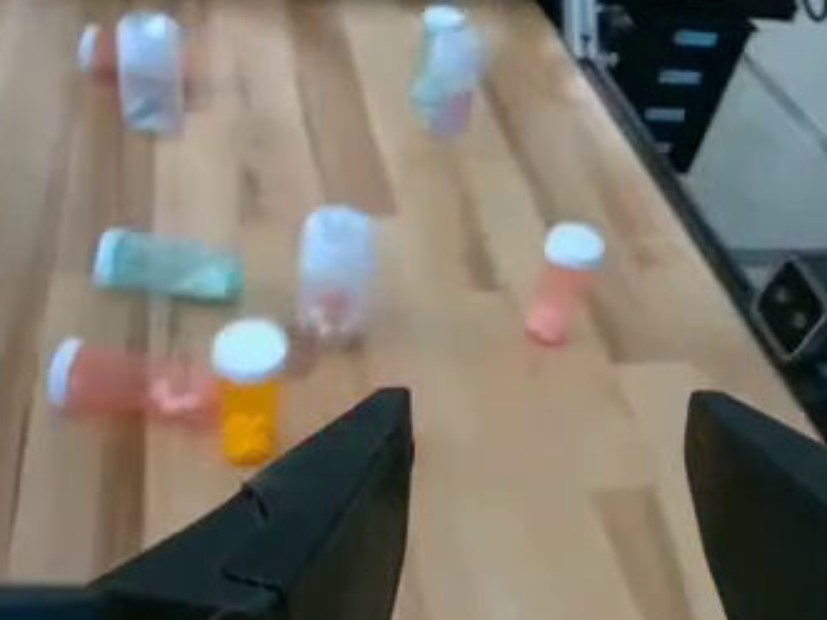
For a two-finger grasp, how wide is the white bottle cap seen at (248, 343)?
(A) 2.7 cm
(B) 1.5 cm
(A) 2.7 cm
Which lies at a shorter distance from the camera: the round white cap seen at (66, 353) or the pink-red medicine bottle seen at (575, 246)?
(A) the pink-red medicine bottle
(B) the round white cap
(B) the round white cap
